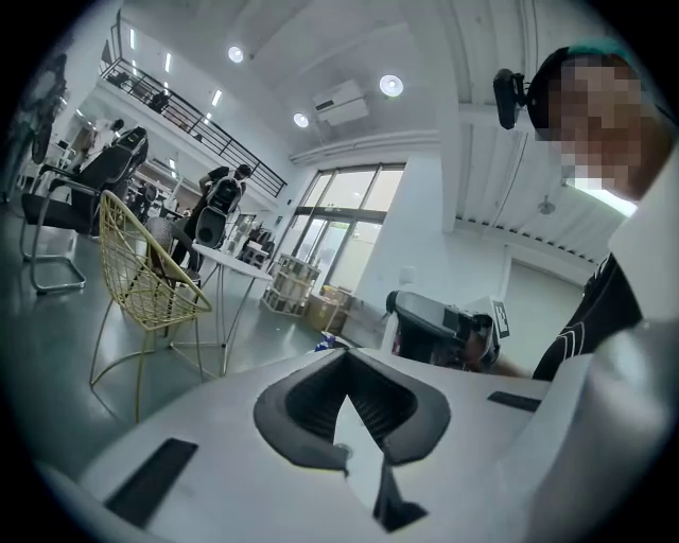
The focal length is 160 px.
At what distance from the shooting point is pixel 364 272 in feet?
10.17

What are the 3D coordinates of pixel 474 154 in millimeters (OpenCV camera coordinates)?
(1415, -1251, 1193)

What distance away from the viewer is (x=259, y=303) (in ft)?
7.78

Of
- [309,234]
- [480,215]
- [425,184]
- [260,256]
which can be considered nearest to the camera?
[480,215]

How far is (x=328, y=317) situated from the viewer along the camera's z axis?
2422 mm

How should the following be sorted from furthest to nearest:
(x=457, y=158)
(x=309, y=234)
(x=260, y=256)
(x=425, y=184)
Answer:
(x=309, y=234)
(x=260, y=256)
(x=425, y=184)
(x=457, y=158)

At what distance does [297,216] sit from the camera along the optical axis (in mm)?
5102

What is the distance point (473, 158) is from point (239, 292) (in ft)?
12.13

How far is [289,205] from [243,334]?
185.33 inches

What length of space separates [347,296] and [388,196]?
2676 mm

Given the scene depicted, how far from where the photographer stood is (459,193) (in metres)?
1.82

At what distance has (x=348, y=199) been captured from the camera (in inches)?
167.65

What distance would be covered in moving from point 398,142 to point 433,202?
6.677 ft

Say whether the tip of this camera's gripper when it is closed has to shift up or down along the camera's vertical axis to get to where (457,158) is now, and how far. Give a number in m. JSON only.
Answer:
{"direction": "up", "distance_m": 1.156}

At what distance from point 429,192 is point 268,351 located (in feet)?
12.18

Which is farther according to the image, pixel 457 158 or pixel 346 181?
pixel 346 181

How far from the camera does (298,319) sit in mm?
2446

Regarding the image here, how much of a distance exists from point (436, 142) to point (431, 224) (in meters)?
2.26

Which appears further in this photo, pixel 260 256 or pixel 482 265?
pixel 260 256

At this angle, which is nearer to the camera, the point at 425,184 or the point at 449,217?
the point at 449,217

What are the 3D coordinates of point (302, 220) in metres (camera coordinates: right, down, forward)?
(-1.258, -1.616, 4.884)

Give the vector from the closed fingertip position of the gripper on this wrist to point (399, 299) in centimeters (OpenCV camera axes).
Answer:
(5.1, -2.3, 5.0)

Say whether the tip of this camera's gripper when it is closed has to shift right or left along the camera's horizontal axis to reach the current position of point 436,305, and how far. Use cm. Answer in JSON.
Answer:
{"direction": "right", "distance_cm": 9.3}

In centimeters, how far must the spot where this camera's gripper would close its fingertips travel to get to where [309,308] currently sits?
255.7

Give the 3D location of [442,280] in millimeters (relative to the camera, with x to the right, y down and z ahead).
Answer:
(1616, 157, 2339)

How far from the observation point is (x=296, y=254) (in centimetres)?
460.5

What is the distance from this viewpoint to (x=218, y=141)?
3.38 meters
